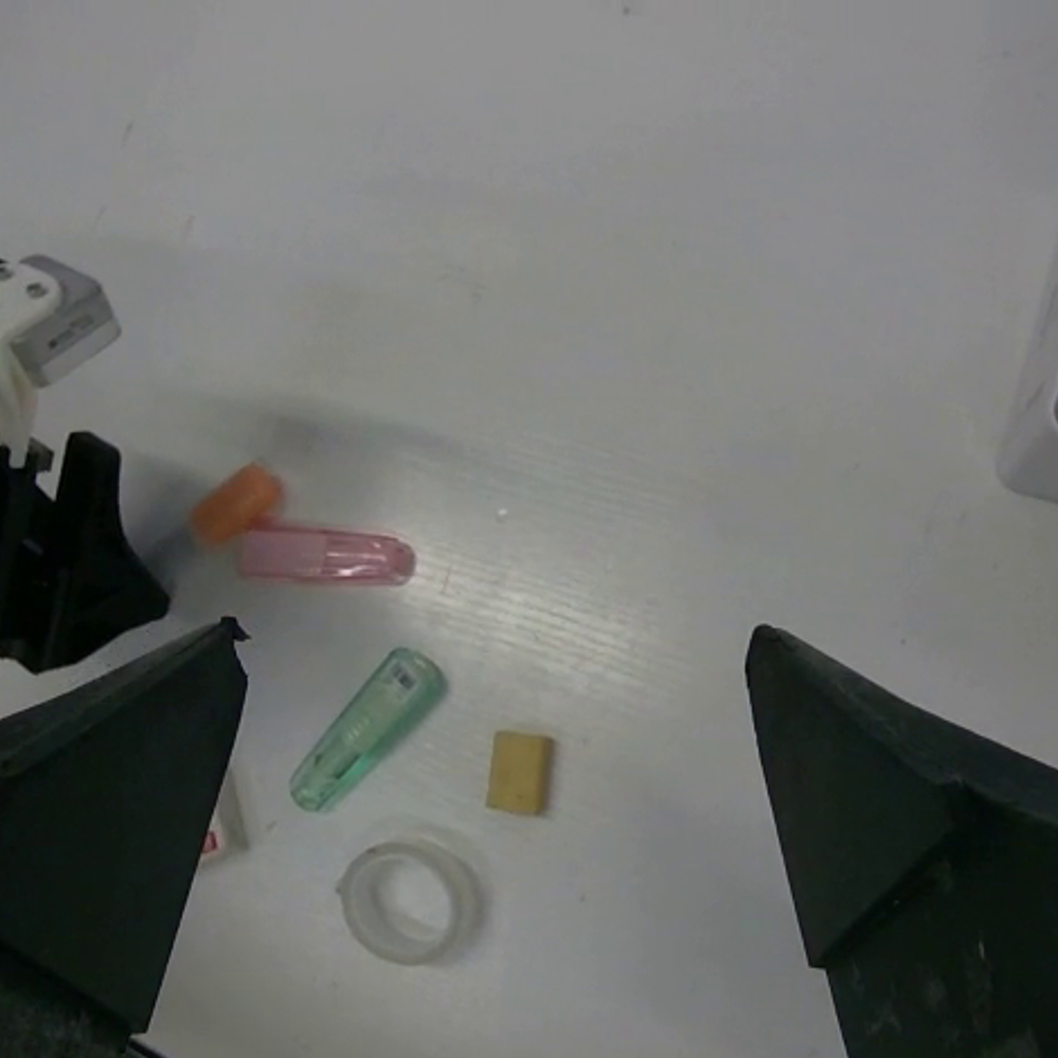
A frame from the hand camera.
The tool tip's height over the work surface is 23.3cm.
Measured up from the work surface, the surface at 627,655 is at 0.0cm.
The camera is 37.6cm above the work surface.
